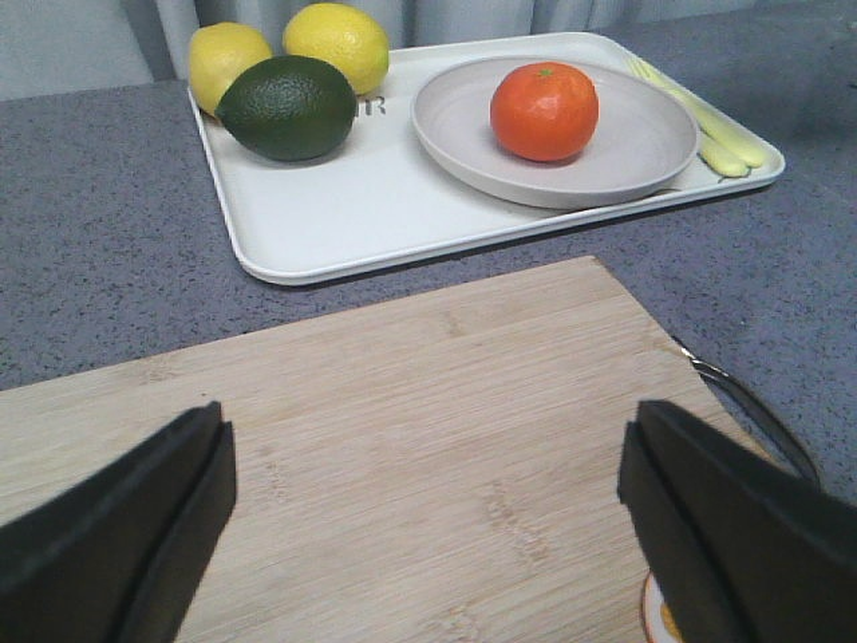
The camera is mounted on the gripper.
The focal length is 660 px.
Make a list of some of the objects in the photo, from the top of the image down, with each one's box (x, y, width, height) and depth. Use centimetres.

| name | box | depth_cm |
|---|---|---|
| yellow lemon | [283, 3, 107, 92] | 46.8 |
| yellow lemon | [189, 21, 84, 94] | 43.9 |
| white tray | [190, 32, 595, 253] | 41.2 |
| green avocado | [216, 55, 140, 107] | 39.9 |
| gray plate | [411, 58, 288, 151] | 49.2 |
| red tomato | [490, 62, 109, 100] | 41.7 |
| wooden cutting board | [0, 257, 746, 386] | 25.8 |

